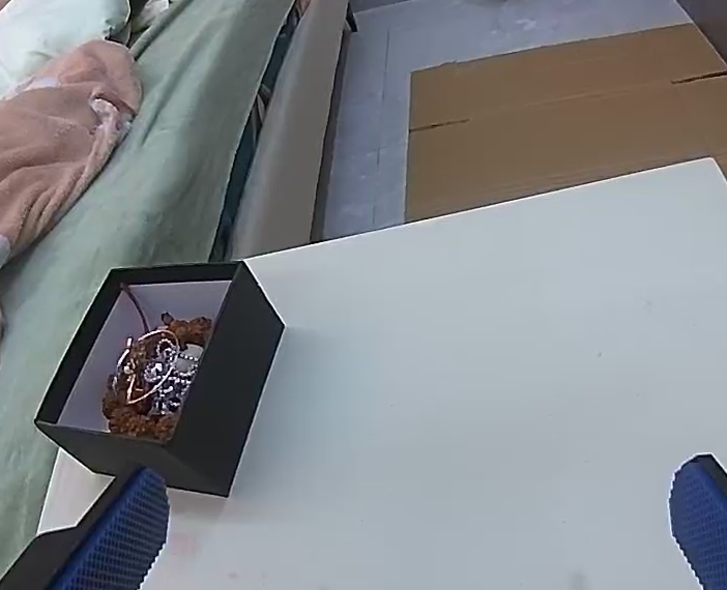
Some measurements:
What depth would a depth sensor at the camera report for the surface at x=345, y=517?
Approx. 11.7 inches.

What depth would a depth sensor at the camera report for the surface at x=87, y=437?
Approx. 12.3 inches.

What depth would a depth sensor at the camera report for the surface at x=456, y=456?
Approx. 11.8 inches.

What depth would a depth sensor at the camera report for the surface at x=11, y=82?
Approx. 33.0 inches.

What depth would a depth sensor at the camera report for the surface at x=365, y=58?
Approx. 61.8 inches.

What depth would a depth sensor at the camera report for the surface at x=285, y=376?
Approx. 14.5 inches.

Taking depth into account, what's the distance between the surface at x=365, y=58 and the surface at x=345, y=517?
Approx. 57.5 inches.

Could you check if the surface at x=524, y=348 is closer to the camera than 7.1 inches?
No.

